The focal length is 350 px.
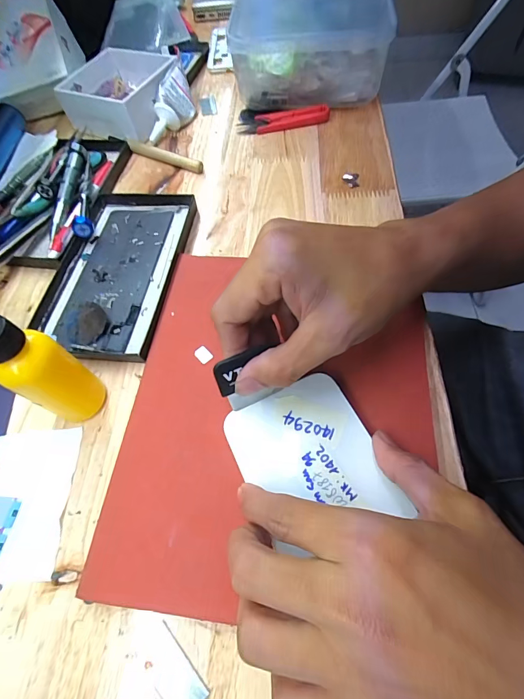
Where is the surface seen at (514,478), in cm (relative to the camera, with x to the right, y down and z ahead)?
(24.8, 12.7, 34.2)

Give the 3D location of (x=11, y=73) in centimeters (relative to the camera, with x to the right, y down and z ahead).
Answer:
(-27.1, -29.8, 39.0)

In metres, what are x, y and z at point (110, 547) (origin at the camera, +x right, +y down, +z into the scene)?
(-0.087, 0.114, 0.200)

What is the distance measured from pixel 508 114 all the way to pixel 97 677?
2083 mm

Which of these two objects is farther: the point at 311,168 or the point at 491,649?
the point at 311,168

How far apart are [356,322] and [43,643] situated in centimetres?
23.5

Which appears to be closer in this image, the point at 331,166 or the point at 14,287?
the point at 14,287

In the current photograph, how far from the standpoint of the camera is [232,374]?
0.203m

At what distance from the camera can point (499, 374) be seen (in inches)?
14.86

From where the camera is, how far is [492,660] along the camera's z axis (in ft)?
0.359

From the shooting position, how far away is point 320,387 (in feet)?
0.746

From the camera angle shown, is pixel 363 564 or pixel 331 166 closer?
pixel 363 564

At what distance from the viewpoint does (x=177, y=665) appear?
17.2 cm

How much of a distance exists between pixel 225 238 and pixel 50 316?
0.162 metres

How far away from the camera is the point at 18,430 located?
23.9 cm

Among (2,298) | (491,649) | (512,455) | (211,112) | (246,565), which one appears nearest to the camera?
(491,649)

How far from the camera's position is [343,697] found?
12.1 cm

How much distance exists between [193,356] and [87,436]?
8.9 cm

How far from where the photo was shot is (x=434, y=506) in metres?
0.156

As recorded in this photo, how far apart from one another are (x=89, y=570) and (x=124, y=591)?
0.025m

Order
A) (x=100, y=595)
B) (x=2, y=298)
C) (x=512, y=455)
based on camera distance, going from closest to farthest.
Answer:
(x=100, y=595)
(x=2, y=298)
(x=512, y=455)

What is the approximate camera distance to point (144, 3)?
0.504m

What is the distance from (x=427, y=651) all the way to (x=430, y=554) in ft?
0.095
